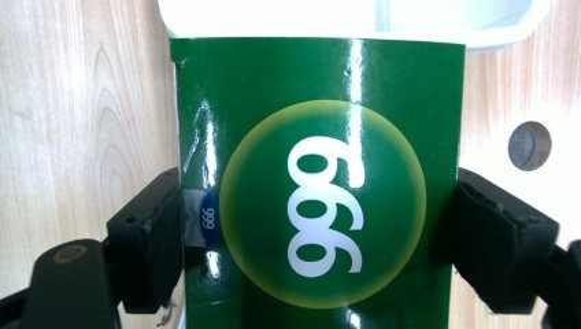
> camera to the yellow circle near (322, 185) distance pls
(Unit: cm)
The camera is 7.8 centimetres from the yellow circle near (322, 185).
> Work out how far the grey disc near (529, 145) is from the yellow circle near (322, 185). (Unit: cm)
Around 31.8 centimetres, point to point.
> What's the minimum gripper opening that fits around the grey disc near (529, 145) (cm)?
Roughly 4.9 centimetres.
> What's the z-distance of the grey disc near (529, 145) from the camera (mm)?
Roughly 295 millimetres.
